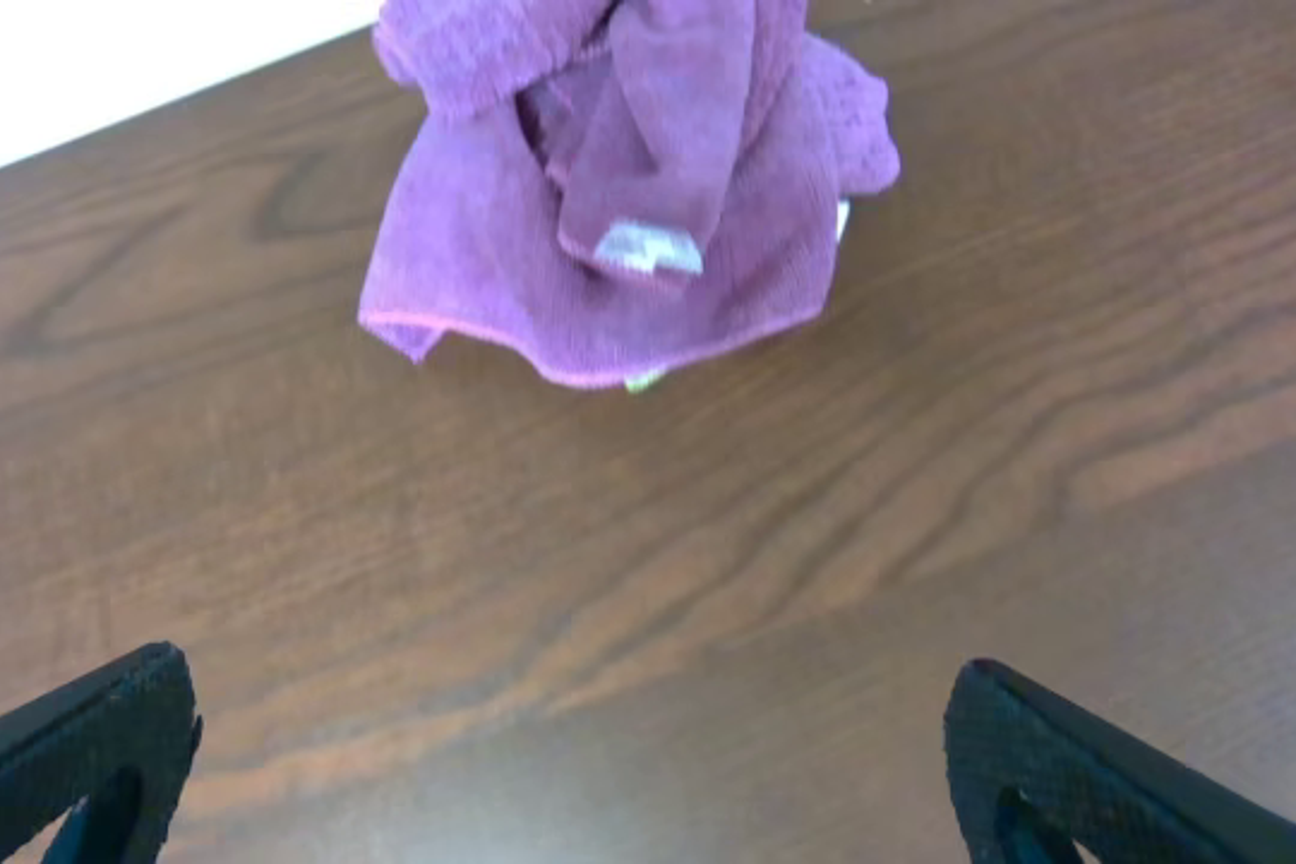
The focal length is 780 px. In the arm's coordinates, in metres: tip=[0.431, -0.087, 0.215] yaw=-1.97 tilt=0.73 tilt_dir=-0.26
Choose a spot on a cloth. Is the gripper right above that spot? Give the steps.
Cloth: pixel (654, 135)
Spot straight below the gripper: (633, 679)
Gap right in the image ≈ 0.014 m
Gap up in the image ≈ 0.162 m
Image right, in the arm's axes = (cos(yaw), sin(yaw)) = (cos(-1.97), sin(-1.97)) = (-0.389, -0.921)
Image up, in the arm's axes = (-sin(yaw), cos(yaw)) = (0.921, -0.389)
Move = gap right × image right + gap up × image up = 0.014 × (-0.389, -0.921) + 0.162 × (0.921, -0.389) = (0.144, -0.076) m
Target = tip + move = (0.431, -0.087) + (0.144, -0.076) = (0.575, -0.163) m
Distance to move = √(0.144² + (-0.076)²) = 0.163 m
Lined up (within 0.02 m)? 0.163 ≥ 0.02, so no
